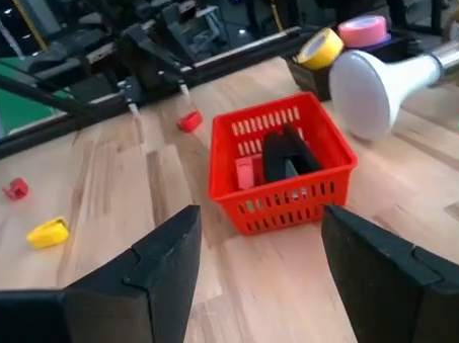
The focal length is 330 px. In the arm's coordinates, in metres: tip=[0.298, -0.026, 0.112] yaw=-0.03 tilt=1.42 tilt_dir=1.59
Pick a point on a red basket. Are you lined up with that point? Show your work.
Red basket: at (271, 206)
Spot straight below the gripper: below the picture
Offset right in the picture ≈ -0.010 m
Offset up in the picture ≈ 0.125 m
Picture right, in the arm's axes = (cos(yaw), sin(yaw)) = (cos(-0.03), sin(-0.03)) = (1.000, -0.030)
Picture up, in the arm's axes = (-sin(yaw), cos(yaw)) = (0.030, 1.000)
Move = offset right × picture right + offset up × picture up = -0.010 × (1.000, -0.030) + 0.125 × (0.030, 1.000) = (-0.006, 0.125) m
Goal = tip + move = (0.298, -0.026) + (-0.006, 0.125) = (0.292, 0.099) m
Length of the move = √((-0.006)² + 0.125²) = 0.125 m
Lined up (within 0.02 m)? 0.125 ≥ 0.02, so no
